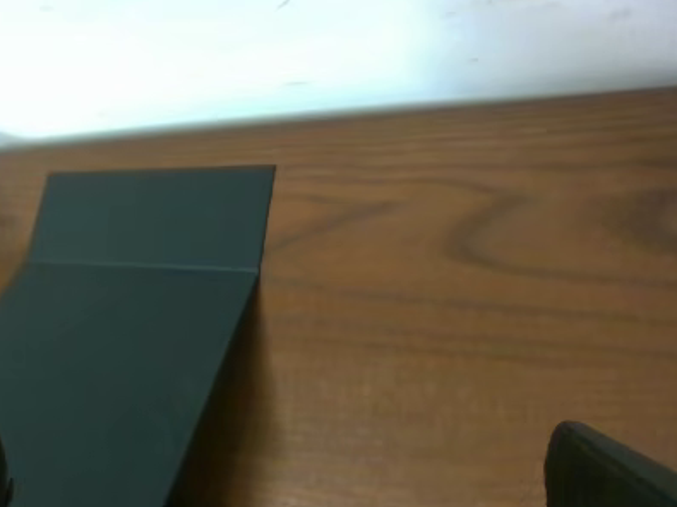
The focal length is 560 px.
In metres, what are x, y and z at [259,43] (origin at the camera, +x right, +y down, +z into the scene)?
(-0.050, -0.130, 0.344)

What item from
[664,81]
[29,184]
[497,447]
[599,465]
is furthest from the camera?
[29,184]

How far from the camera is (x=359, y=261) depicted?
1.147 ft

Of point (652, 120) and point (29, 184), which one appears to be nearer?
point (652, 120)

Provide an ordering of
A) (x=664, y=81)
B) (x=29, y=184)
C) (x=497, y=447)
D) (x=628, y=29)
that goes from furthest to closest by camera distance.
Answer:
(x=29, y=184) → (x=664, y=81) → (x=628, y=29) → (x=497, y=447)

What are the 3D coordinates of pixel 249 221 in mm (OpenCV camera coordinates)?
(-61, -22, 375)

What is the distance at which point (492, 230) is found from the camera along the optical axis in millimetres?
337

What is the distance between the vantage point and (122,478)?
267 millimetres

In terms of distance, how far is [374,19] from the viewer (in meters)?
0.322

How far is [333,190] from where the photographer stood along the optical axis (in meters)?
0.370

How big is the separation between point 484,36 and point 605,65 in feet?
0.245

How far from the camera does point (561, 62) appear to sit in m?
0.343

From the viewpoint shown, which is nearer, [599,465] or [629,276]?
[599,465]

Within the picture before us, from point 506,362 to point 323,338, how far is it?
103 millimetres

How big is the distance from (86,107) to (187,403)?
256 millimetres

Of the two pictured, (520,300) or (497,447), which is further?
(520,300)

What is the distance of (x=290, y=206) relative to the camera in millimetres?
374

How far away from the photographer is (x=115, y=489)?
0.264 m

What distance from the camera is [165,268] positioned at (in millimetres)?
376

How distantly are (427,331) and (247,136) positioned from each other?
190 millimetres

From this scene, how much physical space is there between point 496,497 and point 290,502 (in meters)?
0.110

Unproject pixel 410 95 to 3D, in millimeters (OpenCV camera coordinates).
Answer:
(46, -104, 377)

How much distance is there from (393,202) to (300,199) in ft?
0.202
